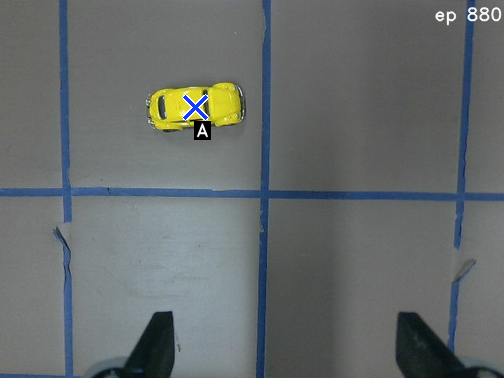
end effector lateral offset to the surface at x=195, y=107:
left: 7.8 centimeters
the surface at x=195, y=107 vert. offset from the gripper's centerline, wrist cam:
up: 12.3 centimeters
